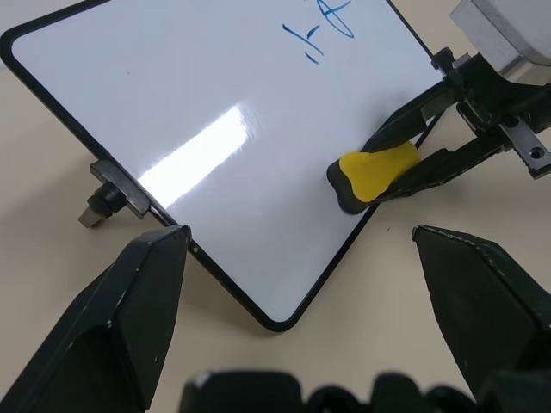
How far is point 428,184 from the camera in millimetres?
204

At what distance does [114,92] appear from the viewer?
0.158m

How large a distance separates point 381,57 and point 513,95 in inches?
4.70

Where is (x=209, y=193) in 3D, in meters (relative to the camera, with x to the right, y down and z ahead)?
(-0.033, -0.007, 0.171)

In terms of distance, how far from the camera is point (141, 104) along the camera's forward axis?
0.163 m

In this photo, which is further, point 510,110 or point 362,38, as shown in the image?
point 362,38

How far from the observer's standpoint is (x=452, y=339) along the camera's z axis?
82 mm

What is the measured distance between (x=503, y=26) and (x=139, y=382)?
171mm

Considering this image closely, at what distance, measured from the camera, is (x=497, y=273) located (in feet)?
0.223

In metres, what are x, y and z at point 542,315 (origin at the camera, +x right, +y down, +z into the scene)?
(0.047, 0.019, 0.059)

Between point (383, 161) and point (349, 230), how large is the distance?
5.0 cm

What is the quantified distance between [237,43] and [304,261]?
5.28 inches

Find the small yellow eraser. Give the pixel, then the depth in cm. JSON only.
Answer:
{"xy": [376, 172], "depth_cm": 21.4}

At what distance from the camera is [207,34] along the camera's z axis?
0.192 meters

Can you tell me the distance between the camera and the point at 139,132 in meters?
0.160

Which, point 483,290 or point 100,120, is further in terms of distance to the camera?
point 100,120

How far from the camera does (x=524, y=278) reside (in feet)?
0.218

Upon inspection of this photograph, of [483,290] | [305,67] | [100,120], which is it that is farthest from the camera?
[305,67]
